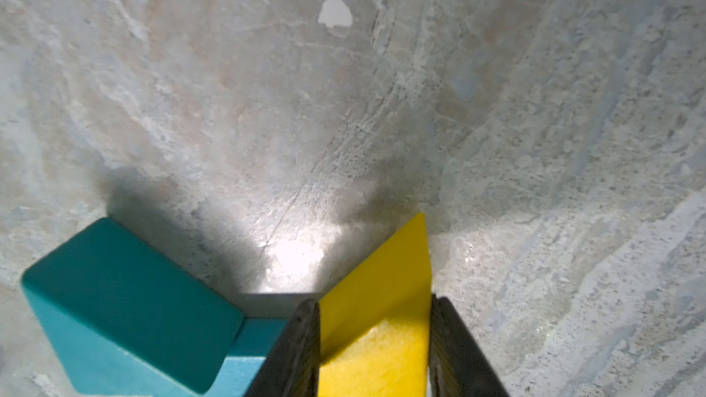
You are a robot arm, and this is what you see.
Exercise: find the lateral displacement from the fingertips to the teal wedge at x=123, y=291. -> My estimate is 6.9 centimeters to the left.
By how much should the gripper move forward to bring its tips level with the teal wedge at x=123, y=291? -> The teal wedge at x=123, y=291: 0.7 centimeters.
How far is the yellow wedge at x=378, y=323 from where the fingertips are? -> 1.5 centimeters.
